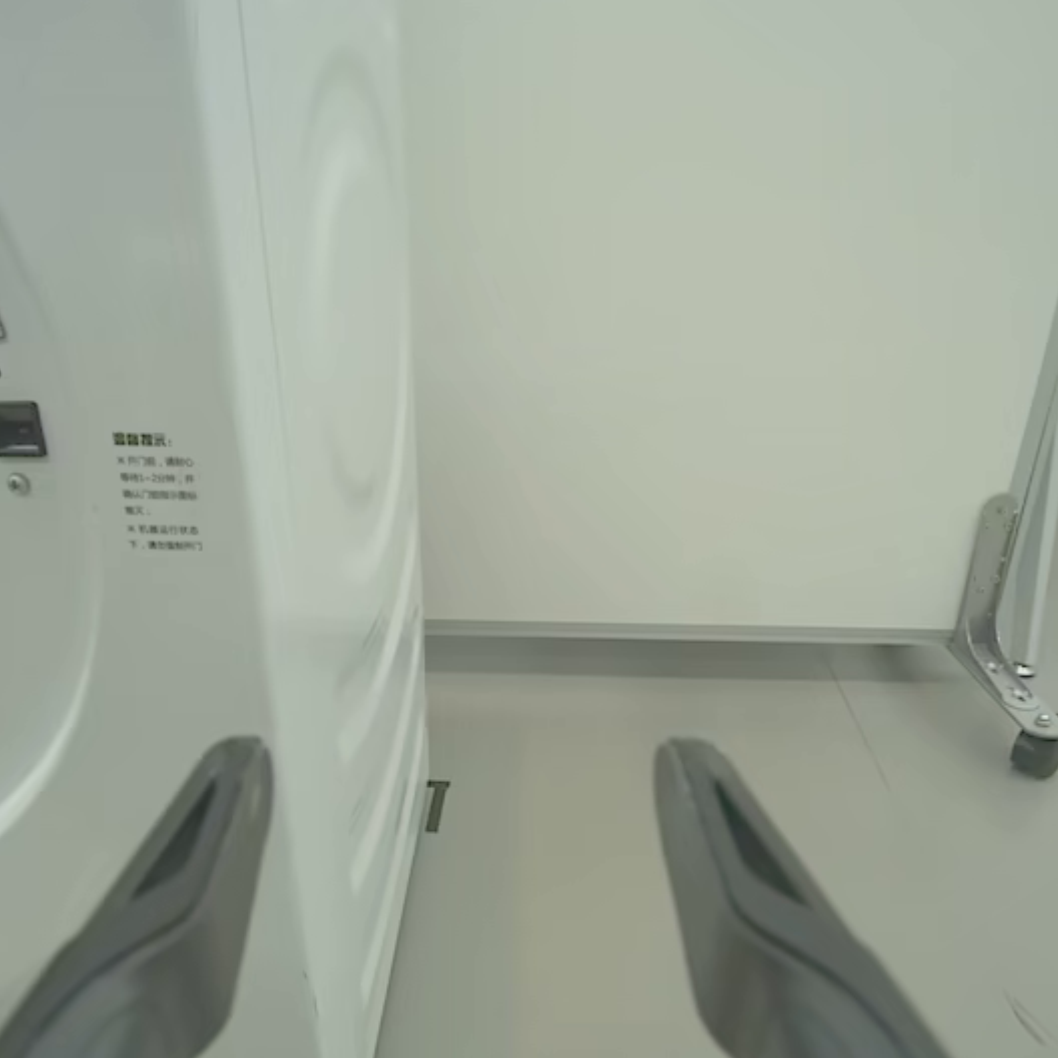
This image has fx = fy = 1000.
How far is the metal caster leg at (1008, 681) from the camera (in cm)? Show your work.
Real span ≈ 24.0 cm
Edge pixels: (975, 536), (1030, 776)
Span in the image = sqrt((1030 - 975)^2 + (776 - 536)^2) = 246 px
Distance = focal length * real span / span in the image = 1000 * 24.0 / 246 = 97.6 cm
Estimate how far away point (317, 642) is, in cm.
44.2
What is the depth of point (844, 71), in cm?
77.6
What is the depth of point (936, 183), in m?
0.80
